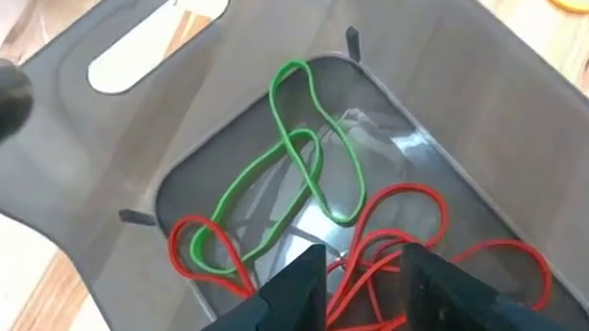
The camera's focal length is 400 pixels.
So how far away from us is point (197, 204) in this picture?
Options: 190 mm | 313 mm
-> 190 mm
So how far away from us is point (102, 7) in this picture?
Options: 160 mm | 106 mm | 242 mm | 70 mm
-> 242 mm
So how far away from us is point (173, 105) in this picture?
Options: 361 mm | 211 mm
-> 211 mm
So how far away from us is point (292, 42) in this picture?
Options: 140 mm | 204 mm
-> 204 mm
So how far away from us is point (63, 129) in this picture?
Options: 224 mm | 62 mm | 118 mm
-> 224 mm
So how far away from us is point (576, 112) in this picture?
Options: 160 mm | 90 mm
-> 160 mm
